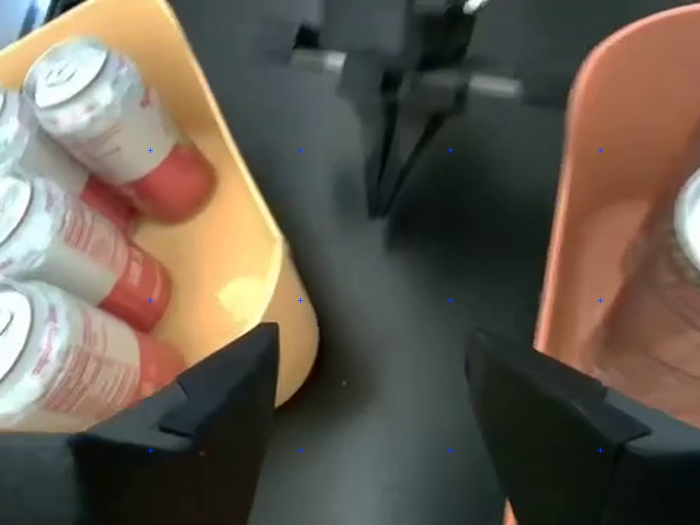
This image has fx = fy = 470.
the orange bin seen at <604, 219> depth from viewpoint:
26.6 centimeters
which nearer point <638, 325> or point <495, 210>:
Point <638, 325>
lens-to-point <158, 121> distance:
28.9 centimeters
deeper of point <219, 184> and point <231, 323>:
Point <219, 184>
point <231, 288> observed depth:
30.4 centimeters
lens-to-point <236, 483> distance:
7.4 centimeters
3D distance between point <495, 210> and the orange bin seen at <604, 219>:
6.1 centimeters
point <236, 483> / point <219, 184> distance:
29.2 centimeters
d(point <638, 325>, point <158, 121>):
27.5 centimeters
